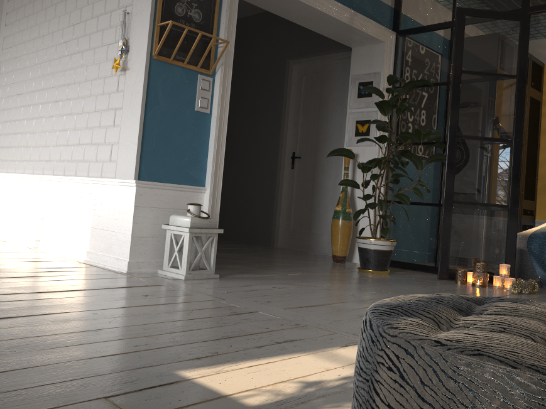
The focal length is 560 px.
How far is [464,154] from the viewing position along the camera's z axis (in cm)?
461

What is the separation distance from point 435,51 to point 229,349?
13.8ft

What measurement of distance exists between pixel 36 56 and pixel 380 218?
10.9 feet

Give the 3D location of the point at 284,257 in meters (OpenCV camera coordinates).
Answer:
(0.11, 0.52, 5.51)

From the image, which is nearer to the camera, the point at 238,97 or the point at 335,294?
the point at 335,294

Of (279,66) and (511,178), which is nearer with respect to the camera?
(511,178)

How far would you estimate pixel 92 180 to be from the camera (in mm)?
3981

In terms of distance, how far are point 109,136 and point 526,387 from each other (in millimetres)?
3541

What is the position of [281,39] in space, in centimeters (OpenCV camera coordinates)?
(10, -207, 687)

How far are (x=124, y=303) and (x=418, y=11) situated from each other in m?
4.23

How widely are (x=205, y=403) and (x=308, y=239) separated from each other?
5.11 metres

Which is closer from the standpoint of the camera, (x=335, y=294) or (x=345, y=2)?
(x=335, y=294)

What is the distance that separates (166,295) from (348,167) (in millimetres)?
2962

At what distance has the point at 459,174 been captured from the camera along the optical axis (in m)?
4.61

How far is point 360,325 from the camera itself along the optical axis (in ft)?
8.35

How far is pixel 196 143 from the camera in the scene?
3930mm

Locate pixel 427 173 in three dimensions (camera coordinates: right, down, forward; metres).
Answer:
(1.47, -0.30, 5.23)

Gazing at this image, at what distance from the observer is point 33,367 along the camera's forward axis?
5.29 feet

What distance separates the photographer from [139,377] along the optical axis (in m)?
1.59

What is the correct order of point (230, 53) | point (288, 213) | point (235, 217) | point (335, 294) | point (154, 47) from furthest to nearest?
point (235, 217), point (288, 213), point (230, 53), point (154, 47), point (335, 294)

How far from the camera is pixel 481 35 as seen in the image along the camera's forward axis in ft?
15.1

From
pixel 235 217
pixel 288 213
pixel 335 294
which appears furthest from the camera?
pixel 235 217

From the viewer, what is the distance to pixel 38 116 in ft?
15.4
